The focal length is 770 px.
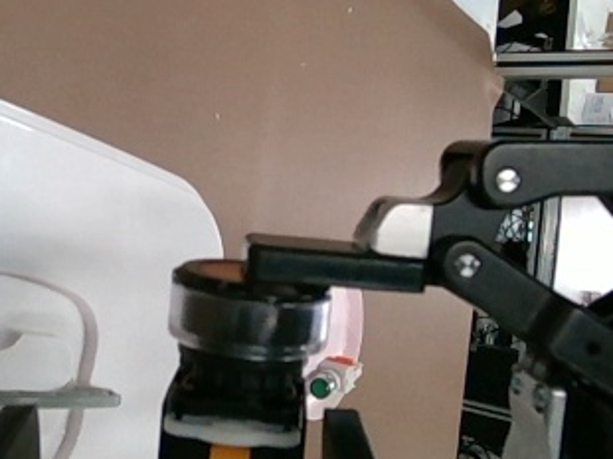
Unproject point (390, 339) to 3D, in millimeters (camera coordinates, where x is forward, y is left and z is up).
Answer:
(1089, -113, -150)

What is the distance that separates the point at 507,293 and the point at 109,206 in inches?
9.79

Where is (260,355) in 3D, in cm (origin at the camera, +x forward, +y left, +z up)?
(14.7, 0.9, -2.4)

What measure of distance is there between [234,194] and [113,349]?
13.83 inches

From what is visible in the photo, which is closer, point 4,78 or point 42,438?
point 42,438

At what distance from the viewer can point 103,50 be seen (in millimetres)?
557

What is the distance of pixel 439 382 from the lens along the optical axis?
1.289 metres

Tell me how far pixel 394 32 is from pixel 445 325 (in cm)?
51.9

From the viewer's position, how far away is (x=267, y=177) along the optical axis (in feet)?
2.534

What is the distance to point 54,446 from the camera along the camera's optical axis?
0.362 metres

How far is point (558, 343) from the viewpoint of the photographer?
6.62 inches

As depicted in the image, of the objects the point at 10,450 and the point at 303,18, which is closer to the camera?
the point at 10,450

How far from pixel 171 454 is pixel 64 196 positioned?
0.746 feet

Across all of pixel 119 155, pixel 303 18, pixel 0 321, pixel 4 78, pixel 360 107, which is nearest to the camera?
pixel 0 321

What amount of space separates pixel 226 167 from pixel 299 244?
551 millimetres

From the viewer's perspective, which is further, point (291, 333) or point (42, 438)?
point (42, 438)

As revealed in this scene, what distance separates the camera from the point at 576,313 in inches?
6.72

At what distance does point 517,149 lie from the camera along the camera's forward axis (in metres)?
0.168

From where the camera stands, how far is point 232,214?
0.728 m

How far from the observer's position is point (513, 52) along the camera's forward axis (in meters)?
1.377

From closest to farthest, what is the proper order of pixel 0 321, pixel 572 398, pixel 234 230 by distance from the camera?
pixel 572 398 < pixel 0 321 < pixel 234 230

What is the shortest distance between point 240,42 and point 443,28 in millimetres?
531

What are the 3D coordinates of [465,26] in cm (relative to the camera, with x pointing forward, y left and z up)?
(122.6, -24.9, 32.2)
